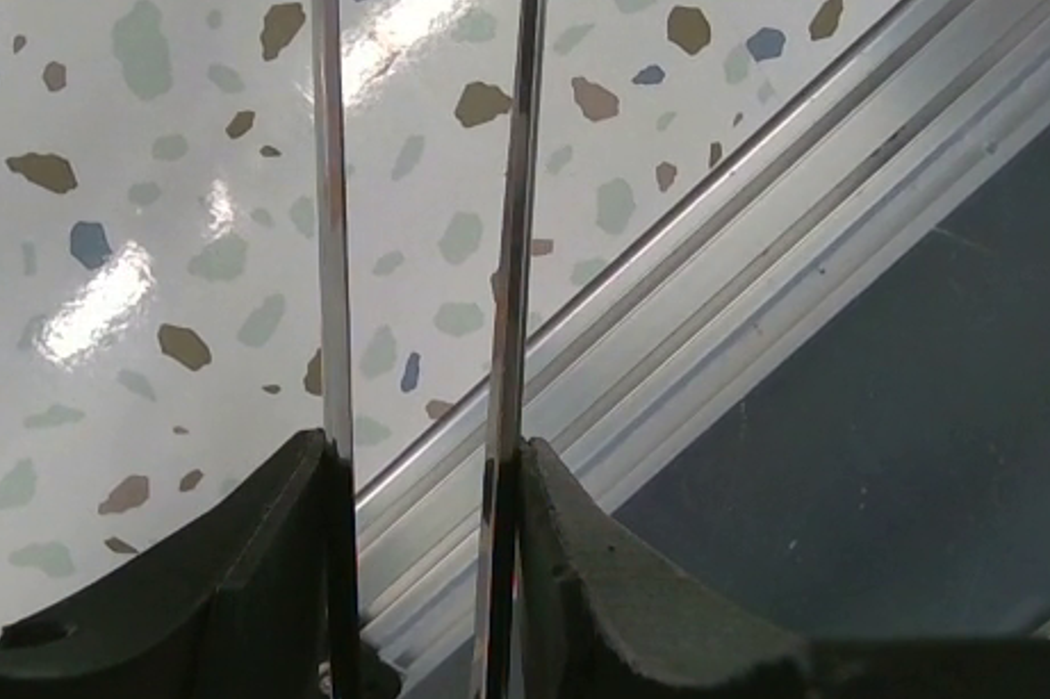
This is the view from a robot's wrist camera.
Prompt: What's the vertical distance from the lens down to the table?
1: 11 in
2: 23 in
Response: 1: 11 in

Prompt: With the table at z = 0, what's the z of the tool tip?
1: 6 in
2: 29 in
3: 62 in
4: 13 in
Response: 1: 6 in

